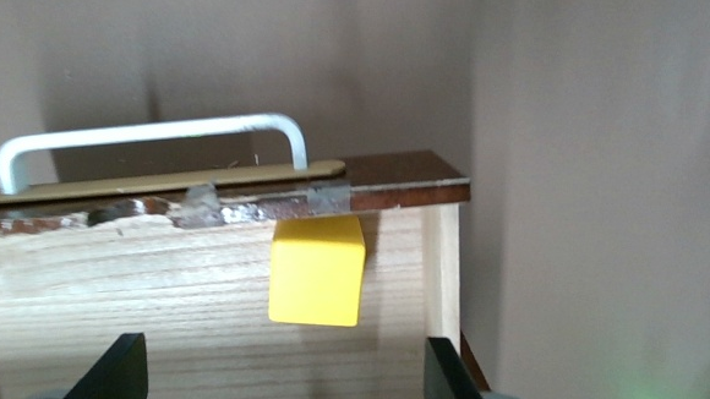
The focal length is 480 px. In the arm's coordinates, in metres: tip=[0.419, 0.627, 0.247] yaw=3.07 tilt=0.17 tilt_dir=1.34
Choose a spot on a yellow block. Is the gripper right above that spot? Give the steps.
Yellow block: pixel (318, 272)
Spot straight below the gripper: (304, 238)
Gap right in the picture ≈ 0.007 m
Gap up in the picture ≈ -0.020 m
Picture right, in the arm's axes = (cos(yaw), sin(yaw)) = (cos(3.07), sin(3.07)) = (-0.997, 0.072)
Picture up, in the arm's axes = (-sin(yaw), cos(yaw)) = (-0.072, -0.997)
Move = gap right · picture right + gap up · picture up = 0.007 · (-0.997, 0.072) + (-0.020) · (-0.072, -0.997) = (-0.006, 0.020) m
Goal = tip + move = (0.419, 0.627) + (-0.006, 0.020) = (0.413, 0.647) m
Length of the move = √((-0.006)² + 0.020²) = 0.021 m
Lined up (within 0.02 m)? 0.021 ≥ 0.02, so no
